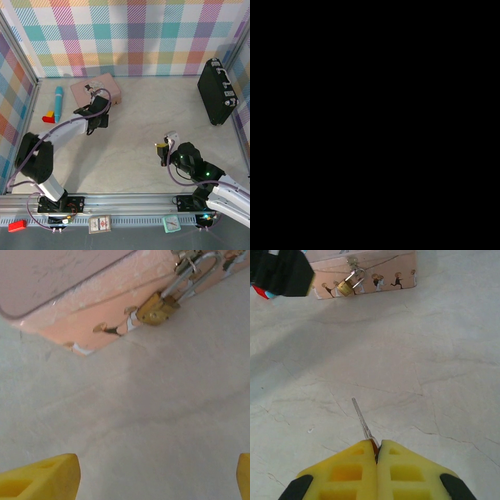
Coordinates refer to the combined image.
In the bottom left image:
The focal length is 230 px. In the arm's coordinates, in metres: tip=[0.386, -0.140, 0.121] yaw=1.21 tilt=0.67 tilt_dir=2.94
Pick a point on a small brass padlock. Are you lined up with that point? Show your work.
Small brass padlock: at (156, 307)
Where the gripper would land if lowered straight down: (173, 446)
Offset right in the picture: about -0.006 m
Offset up in the picture: about 0.105 m
Picture right, in the arm's axes = (cos(yaw), sin(yaw)) = (cos(1.21), sin(1.21)) = (0.353, 0.936)
Picture up, in the arm's axes = (-sin(yaw), cos(yaw)) = (-0.936, 0.353)
Move = offset right * picture right + offset up * picture up = -0.006 * (0.353, 0.936) + 0.105 * (-0.936, 0.353) = (-0.100, 0.031) m
New position = tip + move = (0.386, -0.140) + (-0.100, 0.031) = (0.286, -0.109) m
Distance to move = sqrt((-0.100)^2 + 0.031^2) = 0.105 m
Lined up (within 0.02 m)? 0.105 >= 0.02, so no
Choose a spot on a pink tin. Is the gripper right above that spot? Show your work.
Pink tin: at (62, 277)
Where the gripper would land if lowered straight down: (173, 446)
Offset right in the picture: about -0.057 m
Offset up in the picture: about 0.103 m
Picture right, in the arm's axes = (cos(yaw), sin(yaw)) = (cos(1.21), sin(1.21)) = (0.353, 0.936)
Picture up, in the arm's axes = (-sin(yaw), cos(yaw)) = (-0.936, 0.353)
Move = offset right * picture right + offset up * picture up = -0.057 * (0.353, 0.936) + 0.103 * (-0.936, 0.353) = (-0.117, -0.017) m
New position = tip + move = (0.386, -0.140) + (-0.117, -0.017) = (0.269, -0.157) m
Distance to move = sqrt((-0.117)^2 + (-0.017)^2) = 0.118 m
Lined up (within 0.02 m)? 0.118 >= 0.02, so no
